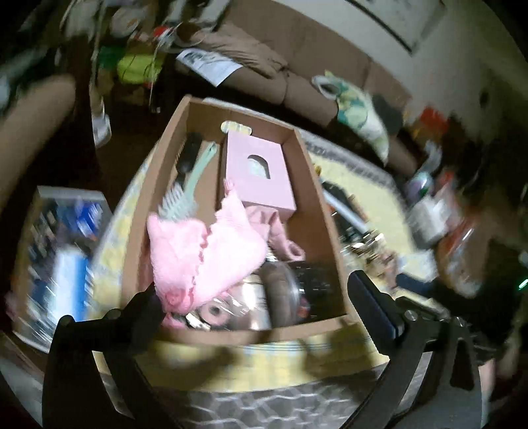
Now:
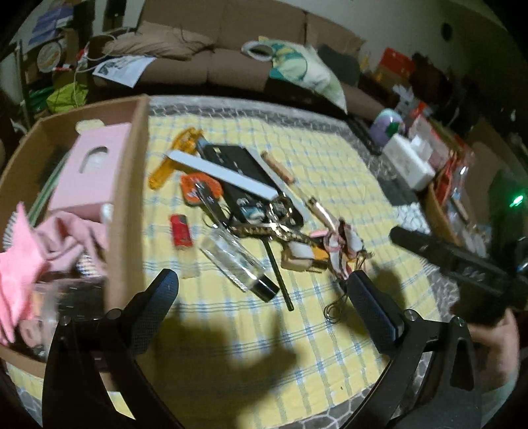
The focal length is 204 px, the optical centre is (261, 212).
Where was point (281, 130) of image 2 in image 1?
[356, 178]
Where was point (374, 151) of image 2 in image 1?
[408, 205]
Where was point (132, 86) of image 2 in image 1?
[216, 85]
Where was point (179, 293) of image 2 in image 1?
hidden
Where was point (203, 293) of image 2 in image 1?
hidden
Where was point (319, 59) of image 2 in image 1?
[374, 109]
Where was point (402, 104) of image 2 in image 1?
[429, 161]
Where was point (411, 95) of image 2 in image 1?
[439, 155]
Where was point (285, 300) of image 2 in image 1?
hidden
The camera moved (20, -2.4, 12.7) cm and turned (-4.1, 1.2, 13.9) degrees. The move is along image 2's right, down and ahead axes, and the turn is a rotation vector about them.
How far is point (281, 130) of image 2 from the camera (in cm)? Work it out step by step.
In image 1: (356, 178)
Lens distortion: too large to triangulate
Depth: about 44.9 cm
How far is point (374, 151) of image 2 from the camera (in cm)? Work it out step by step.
In image 1: (408, 205)
Lens distortion: too large to triangulate
Depth: about 54.0 cm
